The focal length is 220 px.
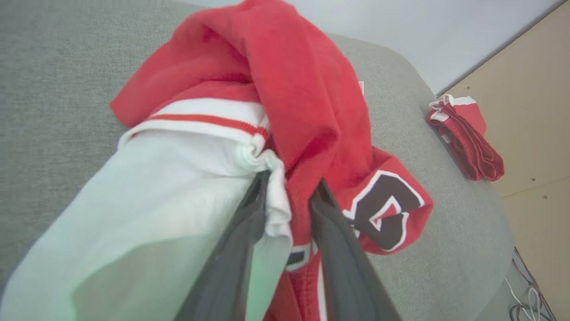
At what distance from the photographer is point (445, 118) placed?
1.088ft

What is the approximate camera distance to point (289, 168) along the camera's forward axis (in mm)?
115

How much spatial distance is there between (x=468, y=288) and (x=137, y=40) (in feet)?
1.434

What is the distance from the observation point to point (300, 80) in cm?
10.2

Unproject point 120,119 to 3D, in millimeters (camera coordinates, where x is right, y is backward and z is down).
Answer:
(-111, -142, -33)

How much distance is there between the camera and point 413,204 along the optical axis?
154 millimetres

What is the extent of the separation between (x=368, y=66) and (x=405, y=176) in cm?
27.2

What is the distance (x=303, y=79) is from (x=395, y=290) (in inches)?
7.92

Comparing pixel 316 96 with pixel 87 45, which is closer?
pixel 316 96

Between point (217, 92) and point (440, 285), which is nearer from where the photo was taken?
point (217, 92)

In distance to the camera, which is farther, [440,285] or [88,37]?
[440,285]

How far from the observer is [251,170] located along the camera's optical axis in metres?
0.115

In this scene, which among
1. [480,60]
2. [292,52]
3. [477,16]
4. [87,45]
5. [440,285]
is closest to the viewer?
[292,52]

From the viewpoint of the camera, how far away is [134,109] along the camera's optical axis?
0.153 meters

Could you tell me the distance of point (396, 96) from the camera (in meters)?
0.350

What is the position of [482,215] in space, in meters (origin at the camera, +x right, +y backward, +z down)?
(0.306, -0.323, 0.072)

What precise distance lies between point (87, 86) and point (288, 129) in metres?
0.152

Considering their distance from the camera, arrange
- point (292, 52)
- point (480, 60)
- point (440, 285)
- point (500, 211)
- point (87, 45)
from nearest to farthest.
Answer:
point (292, 52) → point (87, 45) → point (440, 285) → point (500, 211) → point (480, 60)

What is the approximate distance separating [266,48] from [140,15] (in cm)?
19.3

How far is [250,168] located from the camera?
114 millimetres

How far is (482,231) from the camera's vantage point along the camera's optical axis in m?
0.307

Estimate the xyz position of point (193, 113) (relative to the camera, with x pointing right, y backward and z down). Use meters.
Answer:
(-0.047, -0.110, -0.029)

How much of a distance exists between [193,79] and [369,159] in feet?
0.437
